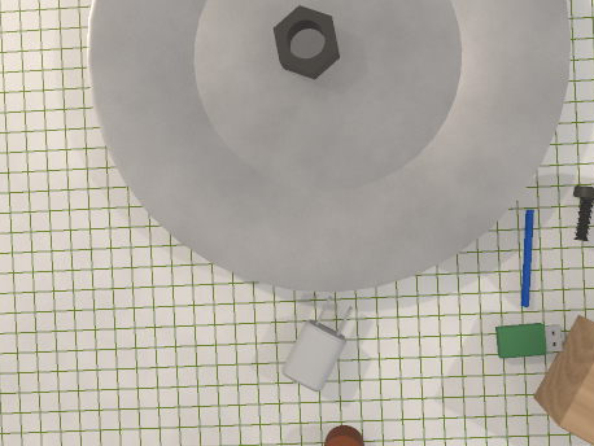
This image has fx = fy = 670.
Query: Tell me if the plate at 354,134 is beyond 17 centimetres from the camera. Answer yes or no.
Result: yes
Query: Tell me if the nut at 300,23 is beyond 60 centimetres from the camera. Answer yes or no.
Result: no
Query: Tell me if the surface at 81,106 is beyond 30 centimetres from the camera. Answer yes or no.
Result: yes
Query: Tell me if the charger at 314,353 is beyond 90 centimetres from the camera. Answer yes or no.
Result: no
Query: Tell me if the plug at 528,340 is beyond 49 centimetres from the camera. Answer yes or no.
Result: no
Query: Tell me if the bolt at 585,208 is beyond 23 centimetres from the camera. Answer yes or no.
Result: yes
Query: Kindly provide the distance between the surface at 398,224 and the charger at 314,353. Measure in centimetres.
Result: 8.2
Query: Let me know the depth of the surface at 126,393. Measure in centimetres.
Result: 39.2
